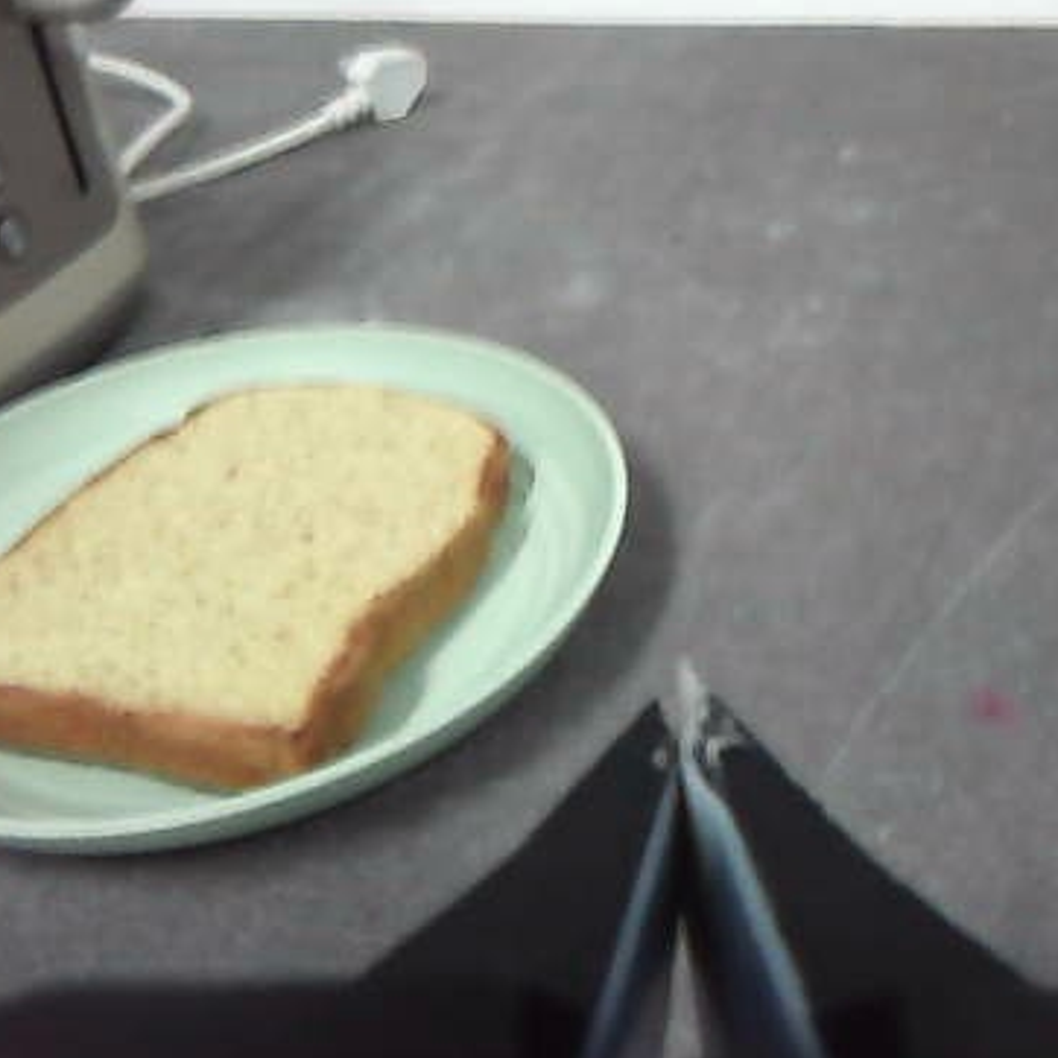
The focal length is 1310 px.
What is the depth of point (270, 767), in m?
0.27
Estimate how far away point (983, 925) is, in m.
0.25
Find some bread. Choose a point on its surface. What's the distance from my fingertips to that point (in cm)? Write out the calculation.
Where the fingertips would meet: pixel (685, 732), depth ≈ 13.4 cm
Bread: pixel (200, 626), depth ≈ 29.9 cm
Forward = object depth − fingertip depth = 29.9 − 13.4 = 16.5 cm
Right of the fingertips ≈ -11.0 cm
Down from the fingertips ≈ 0.8 cm
Distance = √(forward² + right² + down²) = √(16.5² + (-11.0)² + 0.8²) = 19.8 cm
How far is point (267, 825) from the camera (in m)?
0.27
